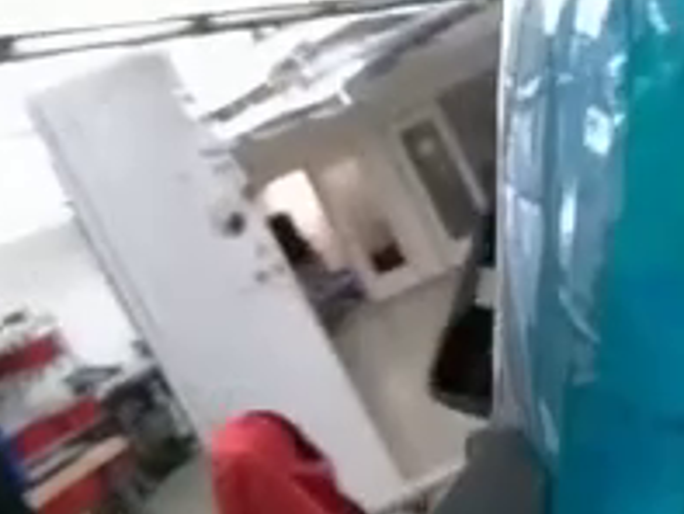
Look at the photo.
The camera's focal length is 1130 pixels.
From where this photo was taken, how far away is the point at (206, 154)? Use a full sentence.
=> In this image, the depth of the point at (206, 154) is roughly 4.74m.
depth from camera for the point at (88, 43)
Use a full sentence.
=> Looking through the camera, the point at (88, 43) is about 4.80m away.
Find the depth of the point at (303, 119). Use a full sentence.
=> The estimated depth of the point at (303, 119) from the camera is 5.34m.
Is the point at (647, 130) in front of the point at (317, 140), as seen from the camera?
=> yes
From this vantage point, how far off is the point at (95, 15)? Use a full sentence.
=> Measured from the camera, the point at (95, 15) is 4.80m away.
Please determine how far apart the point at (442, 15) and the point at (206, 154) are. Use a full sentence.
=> A string stretched from the point at (442, 15) to the point at (206, 154) would measure 1.44m.
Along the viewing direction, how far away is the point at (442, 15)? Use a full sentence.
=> The point at (442, 15) is at a depth of 5.41m.
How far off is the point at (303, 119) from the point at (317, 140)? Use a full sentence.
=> From the point at (317, 140) to the point at (303, 119) it is 0.12m.
